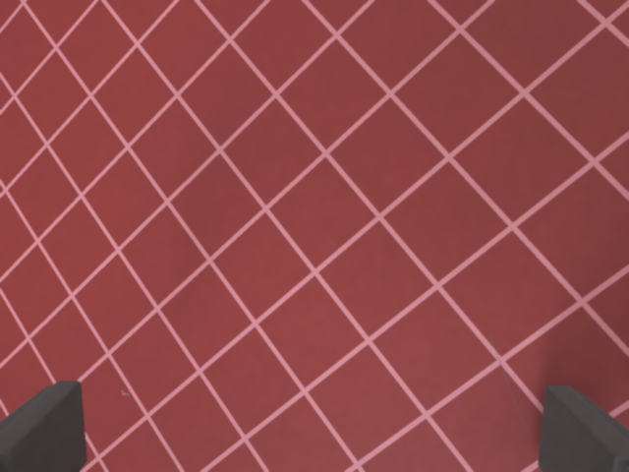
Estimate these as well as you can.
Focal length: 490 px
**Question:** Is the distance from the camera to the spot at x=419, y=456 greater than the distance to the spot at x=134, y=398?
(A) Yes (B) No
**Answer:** (B) No

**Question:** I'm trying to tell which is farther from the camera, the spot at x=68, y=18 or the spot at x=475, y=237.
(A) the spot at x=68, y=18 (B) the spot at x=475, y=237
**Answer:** (A) the spot at x=68, y=18

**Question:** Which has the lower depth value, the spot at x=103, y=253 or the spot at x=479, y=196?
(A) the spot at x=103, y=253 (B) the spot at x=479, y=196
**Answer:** (B) the spot at x=479, y=196

